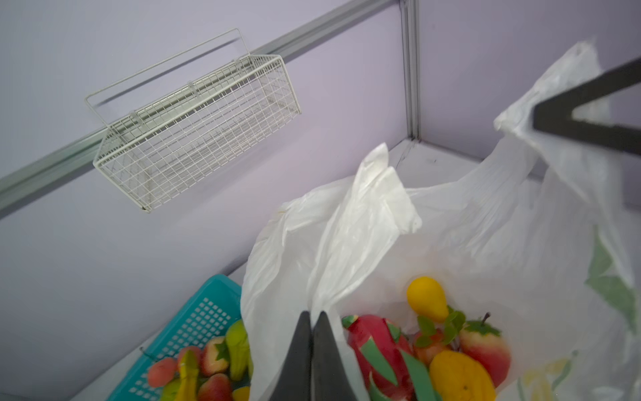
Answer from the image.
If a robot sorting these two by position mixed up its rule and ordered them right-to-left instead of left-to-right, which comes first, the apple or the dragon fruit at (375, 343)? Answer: the apple
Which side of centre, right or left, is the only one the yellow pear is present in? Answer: right
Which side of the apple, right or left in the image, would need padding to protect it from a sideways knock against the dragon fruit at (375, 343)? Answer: left
